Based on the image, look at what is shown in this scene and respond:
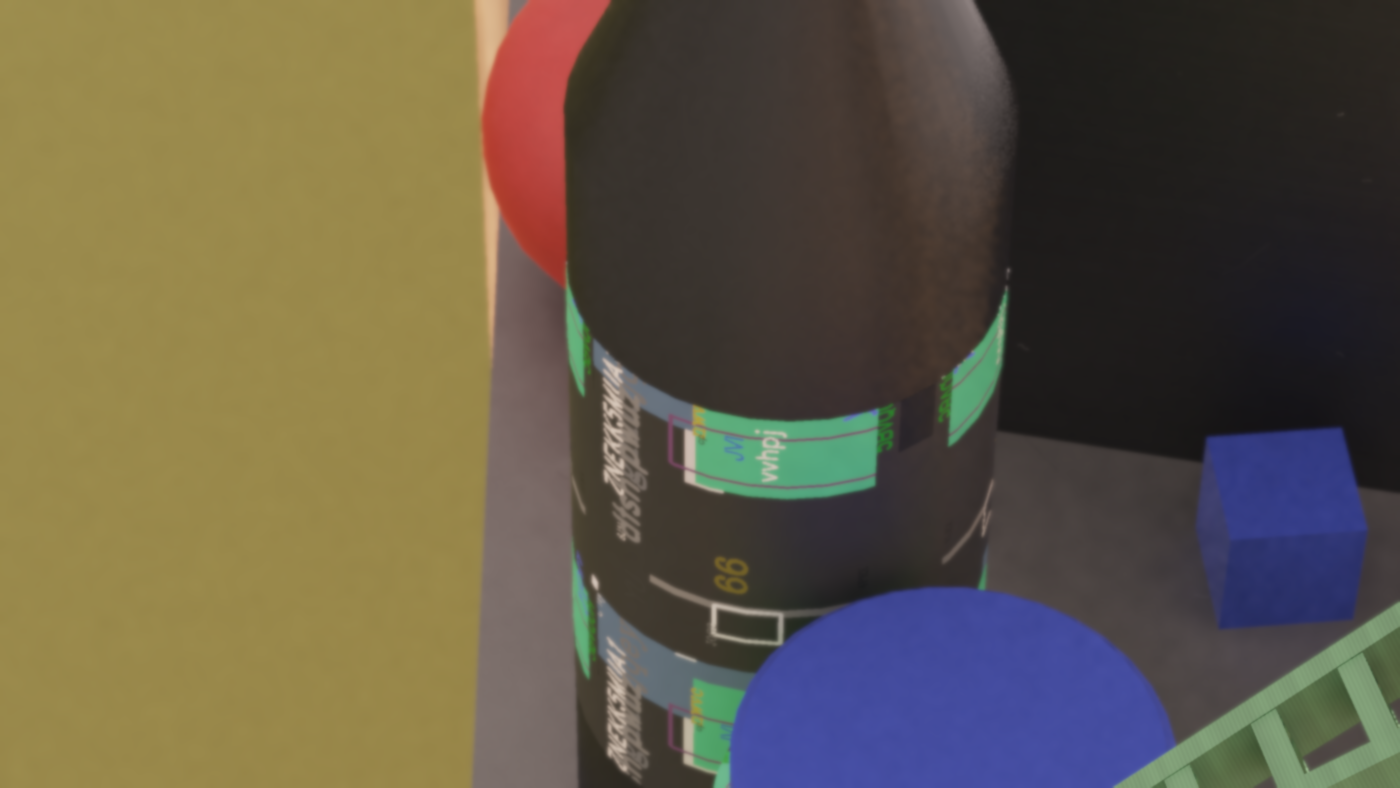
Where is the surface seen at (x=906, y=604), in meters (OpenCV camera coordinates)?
(0.036, 0.036, 0.828)

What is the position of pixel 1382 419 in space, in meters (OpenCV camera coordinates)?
(0.139, 0.005, 0.977)

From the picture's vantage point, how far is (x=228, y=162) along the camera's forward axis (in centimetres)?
216.5

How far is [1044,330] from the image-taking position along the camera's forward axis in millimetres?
978

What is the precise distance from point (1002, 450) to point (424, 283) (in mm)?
1132

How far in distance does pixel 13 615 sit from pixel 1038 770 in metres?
1.229

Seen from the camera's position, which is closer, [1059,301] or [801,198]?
[801,198]

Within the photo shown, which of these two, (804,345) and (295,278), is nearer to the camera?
(804,345)

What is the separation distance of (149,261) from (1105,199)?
121.8 cm

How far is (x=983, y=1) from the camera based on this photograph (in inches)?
36.09

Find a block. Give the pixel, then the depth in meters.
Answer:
(1280, 528), 0.949 meters

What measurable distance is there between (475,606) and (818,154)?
1233 mm

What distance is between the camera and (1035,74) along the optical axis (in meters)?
0.928

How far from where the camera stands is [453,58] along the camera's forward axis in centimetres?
221.3

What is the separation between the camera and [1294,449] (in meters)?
0.963

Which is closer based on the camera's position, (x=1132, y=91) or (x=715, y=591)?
(x=715, y=591)

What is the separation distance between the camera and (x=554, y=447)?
100.0 cm

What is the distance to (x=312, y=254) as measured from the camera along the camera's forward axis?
6.976ft
